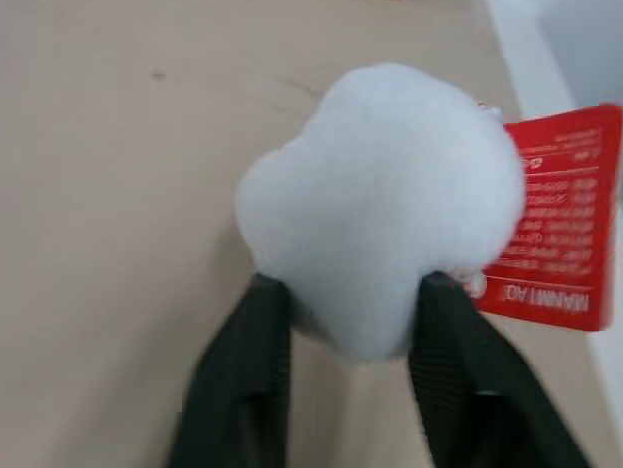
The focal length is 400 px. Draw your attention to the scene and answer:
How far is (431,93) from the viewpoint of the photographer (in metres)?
0.093

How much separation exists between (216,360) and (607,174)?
0.335 feet

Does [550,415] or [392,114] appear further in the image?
[392,114]

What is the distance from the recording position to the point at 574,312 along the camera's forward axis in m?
0.092

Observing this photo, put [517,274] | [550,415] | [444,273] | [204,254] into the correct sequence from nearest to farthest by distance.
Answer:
1. [550,415]
2. [444,273]
3. [517,274]
4. [204,254]

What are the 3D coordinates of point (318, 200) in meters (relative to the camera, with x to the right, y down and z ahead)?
(0.001, -0.007, 0.079)

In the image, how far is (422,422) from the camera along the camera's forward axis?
7.8 cm

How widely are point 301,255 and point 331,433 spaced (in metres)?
0.056

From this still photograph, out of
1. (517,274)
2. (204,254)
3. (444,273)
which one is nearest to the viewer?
(444,273)

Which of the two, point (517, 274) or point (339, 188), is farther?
point (517, 274)

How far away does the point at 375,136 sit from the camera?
0.084m

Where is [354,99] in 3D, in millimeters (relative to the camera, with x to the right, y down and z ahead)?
(10, -30, 90)

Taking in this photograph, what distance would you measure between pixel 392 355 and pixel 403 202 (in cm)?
3.1

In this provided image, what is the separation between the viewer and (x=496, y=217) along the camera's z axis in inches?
3.51

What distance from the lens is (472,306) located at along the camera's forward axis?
0.233ft

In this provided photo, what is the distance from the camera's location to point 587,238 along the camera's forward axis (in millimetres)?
96

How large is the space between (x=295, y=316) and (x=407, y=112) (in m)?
0.050

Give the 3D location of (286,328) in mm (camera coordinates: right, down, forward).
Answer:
(-5, 18, 76)

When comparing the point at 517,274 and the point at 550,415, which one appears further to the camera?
the point at 517,274

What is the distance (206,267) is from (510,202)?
0.096 m

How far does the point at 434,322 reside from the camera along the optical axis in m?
0.071

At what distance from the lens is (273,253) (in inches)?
3.25
